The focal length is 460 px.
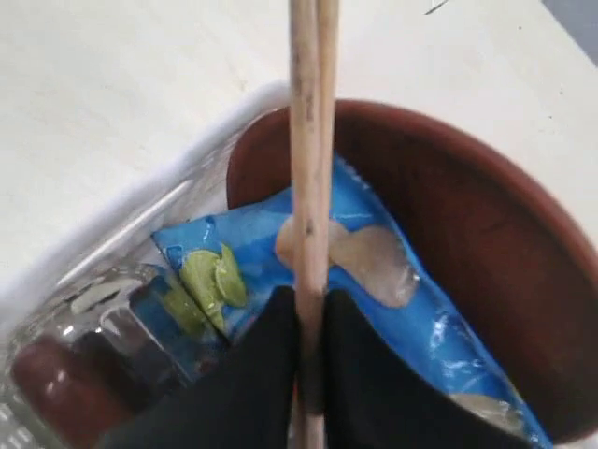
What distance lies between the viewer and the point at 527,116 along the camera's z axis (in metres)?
0.30

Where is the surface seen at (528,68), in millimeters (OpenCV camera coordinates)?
(149, -89, 302)

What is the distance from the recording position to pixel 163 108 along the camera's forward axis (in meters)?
0.22

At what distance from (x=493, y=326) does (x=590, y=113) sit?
0.24 meters

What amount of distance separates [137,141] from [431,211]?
140 mm

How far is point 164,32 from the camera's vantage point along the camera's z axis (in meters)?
0.22

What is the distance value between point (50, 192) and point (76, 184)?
0.033 feet

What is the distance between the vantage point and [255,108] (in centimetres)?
23.4

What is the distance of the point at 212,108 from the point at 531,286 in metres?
0.16

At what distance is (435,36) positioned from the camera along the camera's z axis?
27.9 cm

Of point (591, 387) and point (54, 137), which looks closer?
point (591, 387)

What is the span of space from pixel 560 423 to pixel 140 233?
17.3 centimetres

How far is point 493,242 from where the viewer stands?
129 mm

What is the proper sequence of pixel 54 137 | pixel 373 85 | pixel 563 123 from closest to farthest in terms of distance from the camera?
pixel 54 137
pixel 373 85
pixel 563 123

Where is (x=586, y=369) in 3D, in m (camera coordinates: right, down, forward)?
(0.079, 0.045, 0.128)

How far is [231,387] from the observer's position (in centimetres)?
7.0

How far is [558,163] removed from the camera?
0.30 m

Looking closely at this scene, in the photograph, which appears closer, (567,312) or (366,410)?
(366,410)

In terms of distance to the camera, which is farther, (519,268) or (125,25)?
(125,25)

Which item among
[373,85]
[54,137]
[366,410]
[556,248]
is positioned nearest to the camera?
[366,410]

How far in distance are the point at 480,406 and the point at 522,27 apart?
26.1 cm

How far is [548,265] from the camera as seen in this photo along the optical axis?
0.12m

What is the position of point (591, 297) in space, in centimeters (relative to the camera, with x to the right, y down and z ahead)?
(7.5, 2.4, 11.9)
